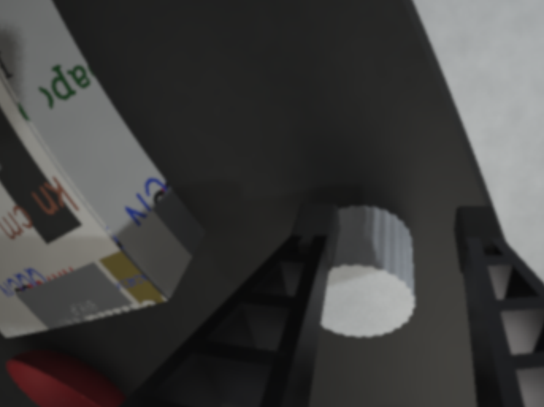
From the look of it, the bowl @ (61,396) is 28.1 cm from the camera.
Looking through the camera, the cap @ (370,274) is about 10.8 cm away.
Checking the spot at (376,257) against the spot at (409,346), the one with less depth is the spot at (376,257).
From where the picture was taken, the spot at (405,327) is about 15.8 cm away.
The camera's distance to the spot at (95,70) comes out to 12.5 cm.
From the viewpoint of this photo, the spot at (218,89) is 11.7 cm away.
